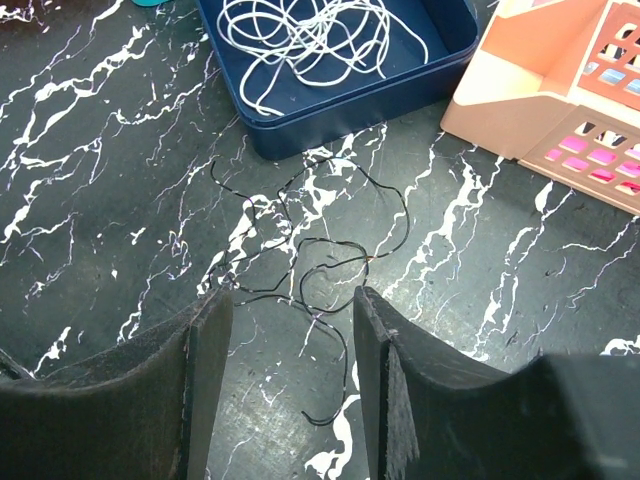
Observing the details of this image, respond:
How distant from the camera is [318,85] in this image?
0.361 m

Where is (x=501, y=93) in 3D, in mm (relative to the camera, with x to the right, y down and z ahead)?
(149, -121, 359)

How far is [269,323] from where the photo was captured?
12.83 inches

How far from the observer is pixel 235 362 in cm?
32.0

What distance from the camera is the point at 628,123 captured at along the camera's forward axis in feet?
0.855

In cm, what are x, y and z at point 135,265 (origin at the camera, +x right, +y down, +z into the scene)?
(-14.6, 2.0, 33.8)

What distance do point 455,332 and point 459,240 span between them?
70 millimetres

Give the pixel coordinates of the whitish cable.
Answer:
[303, 34]

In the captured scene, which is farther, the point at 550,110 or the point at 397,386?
the point at 550,110

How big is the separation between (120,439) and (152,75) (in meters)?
0.377

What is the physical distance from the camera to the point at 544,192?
0.343 metres

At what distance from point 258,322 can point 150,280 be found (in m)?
0.092

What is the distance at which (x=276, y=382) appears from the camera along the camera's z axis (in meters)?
0.316

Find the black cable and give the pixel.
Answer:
[335, 265]

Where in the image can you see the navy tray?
(358, 105)

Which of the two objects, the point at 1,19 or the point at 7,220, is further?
the point at 1,19

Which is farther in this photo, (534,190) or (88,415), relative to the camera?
(534,190)

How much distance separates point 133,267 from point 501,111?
29.6cm

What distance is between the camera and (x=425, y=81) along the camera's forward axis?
1.054 feet

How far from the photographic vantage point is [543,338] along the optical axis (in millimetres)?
319
